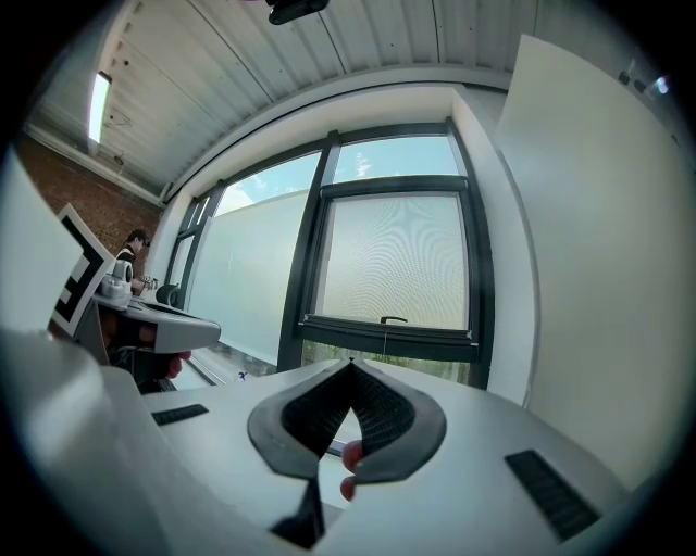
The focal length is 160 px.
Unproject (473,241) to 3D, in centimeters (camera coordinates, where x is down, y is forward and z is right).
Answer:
(-17.0, 64.5, 56.4)

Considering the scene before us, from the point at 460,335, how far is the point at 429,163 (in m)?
1.055

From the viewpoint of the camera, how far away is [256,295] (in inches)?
41.09

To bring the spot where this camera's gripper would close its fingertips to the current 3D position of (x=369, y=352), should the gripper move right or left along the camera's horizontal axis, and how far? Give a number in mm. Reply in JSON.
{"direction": "right", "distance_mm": 89}

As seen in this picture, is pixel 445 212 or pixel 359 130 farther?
pixel 359 130

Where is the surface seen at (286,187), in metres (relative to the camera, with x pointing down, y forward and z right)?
(-0.755, 1.206, -0.532)

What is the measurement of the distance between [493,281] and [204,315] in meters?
2.124

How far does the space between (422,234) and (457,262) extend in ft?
0.757

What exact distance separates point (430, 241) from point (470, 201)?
0.994 feet

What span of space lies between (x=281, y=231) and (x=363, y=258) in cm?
63.9

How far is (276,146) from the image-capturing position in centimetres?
126.7

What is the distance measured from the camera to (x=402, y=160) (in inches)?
38.22

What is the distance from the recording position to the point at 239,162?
4.683ft

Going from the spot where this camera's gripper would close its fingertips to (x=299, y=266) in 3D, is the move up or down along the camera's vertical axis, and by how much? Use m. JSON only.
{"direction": "up", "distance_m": 0.117}

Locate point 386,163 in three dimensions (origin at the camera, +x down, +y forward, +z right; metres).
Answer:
(-0.808, 1.001, 0.249)

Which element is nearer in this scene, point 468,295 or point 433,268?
point 468,295

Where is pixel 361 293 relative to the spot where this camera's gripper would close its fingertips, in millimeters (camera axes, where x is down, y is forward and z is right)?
(26, 735, 62)

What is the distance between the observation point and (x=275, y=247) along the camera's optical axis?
3.510 ft

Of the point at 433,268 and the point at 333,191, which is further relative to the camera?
the point at 333,191

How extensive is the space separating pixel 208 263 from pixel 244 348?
1.038 meters

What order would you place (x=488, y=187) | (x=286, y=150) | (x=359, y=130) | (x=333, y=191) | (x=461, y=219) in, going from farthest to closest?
(x=286, y=150)
(x=359, y=130)
(x=333, y=191)
(x=461, y=219)
(x=488, y=187)

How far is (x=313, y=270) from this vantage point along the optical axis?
88.0 centimetres

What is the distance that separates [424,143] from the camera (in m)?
0.961

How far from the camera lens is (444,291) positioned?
721mm

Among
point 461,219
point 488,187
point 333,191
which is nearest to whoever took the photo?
point 488,187

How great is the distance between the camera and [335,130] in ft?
3.635

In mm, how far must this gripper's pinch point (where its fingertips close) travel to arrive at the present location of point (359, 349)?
666
